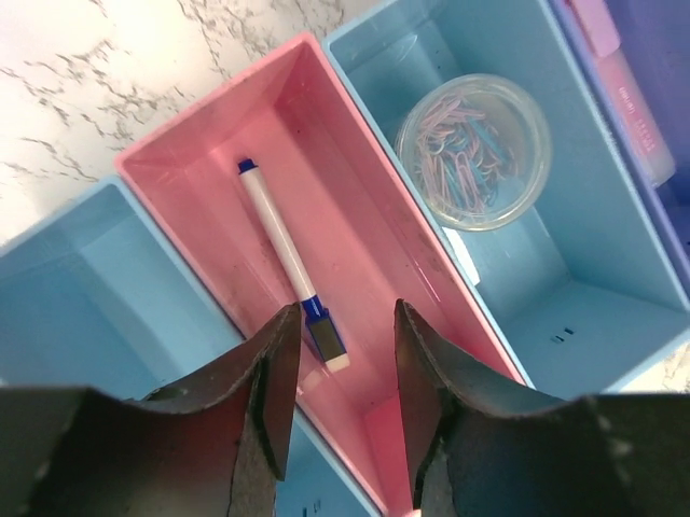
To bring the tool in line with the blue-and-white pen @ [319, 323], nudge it left.
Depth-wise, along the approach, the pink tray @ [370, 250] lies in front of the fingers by 6.0 centimeters.
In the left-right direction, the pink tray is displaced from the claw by 1.2 centimeters to the right.
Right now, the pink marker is 18.2 centimeters from the gripper tips.
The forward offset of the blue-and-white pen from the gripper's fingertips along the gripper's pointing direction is 2.7 centimeters.
